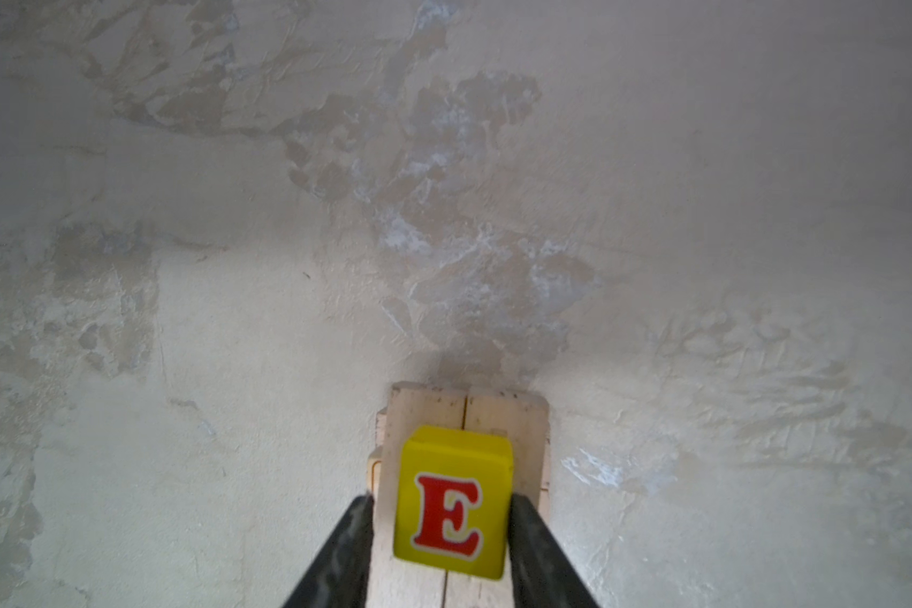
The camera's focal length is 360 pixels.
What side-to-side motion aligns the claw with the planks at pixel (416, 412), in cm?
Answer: left 0.6cm
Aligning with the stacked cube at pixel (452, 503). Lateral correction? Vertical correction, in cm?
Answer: right 0.4cm, up 0.7cm
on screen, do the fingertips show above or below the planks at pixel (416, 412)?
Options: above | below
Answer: below
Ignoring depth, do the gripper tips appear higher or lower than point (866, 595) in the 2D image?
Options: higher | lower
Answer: higher
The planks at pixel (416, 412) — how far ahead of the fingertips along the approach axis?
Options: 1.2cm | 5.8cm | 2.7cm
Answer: 2.7cm
